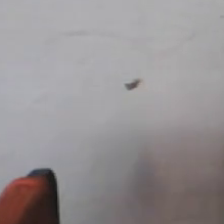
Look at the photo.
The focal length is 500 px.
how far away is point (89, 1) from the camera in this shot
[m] 0.17 m
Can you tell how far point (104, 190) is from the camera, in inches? 7 in
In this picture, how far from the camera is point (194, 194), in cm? 18 cm
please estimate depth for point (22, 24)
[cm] 17 cm
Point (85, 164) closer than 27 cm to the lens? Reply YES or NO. YES
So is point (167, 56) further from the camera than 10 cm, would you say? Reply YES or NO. YES
